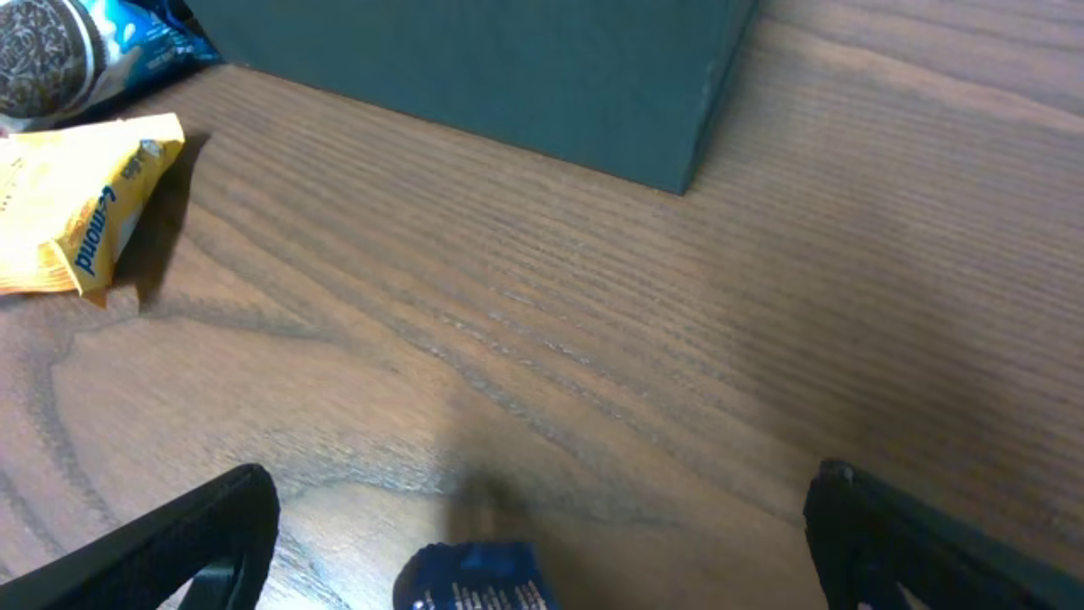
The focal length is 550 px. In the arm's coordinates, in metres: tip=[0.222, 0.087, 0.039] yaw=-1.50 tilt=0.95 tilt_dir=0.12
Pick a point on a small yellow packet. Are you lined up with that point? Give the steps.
Small yellow packet: pixel (85, 210)
Going straight down, the gripper lands at: (550, 539)
Error right in the picture ≈ -0.142 m
Error up in the picture ≈ 0.089 m
Picture right, in the arm's axes = (cos(yaw), sin(yaw)) = (cos(-1.50), sin(-1.50)) = (0.071, -0.997)
Picture up, in the arm's axes = (-sin(yaw), cos(yaw)) = (0.997, 0.071)
Move = error right × picture right + error up × picture up = -0.142 × (0.071, -0.997) + 0.089 × (0.997, 0.071) = (0.079, 0.148) m
Target = tip + move = (0.222, 0.087) + (0.079, 0.148) = (0.301, 0.235) m
Length of the move = √(0.079² + 0.148²) = 0.168 m
Lined up (within 0.02 m)? 0.168 ≥ 0.02, so no
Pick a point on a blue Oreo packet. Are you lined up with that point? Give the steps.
Blue Oreo packet: pixel (68, 43)
Going straight down, the gripper lands at: (550, 539)
Error right in the picture ≈ -0.173 m
Error up in the picture ≈ 0.162 m
Picture right, in the arm's axes = (cos(yaw), sin(yaw)) = (cos(-1.50), sin(-1.50)) = (0.071, -0.997)
Picture up, in the arm's axes = (-sin(yaw), cos(yaw)) = (0.997, 0.071)
Move = error right × picture right + error up × picture up = -0.173 × (0.071, -0.997) + 0.162 × (0.997, 0.071) = (0.149, 0.184) m
Target = tip + move = (0.222, 0.087) + (0.149, 0.184) = (0.371, 0.271) m
Length of the move = √(0.149² + 0.184²) = 0.237 m
Lined up (within 0.02 m)? 0.237 ≥ 0.02, so no
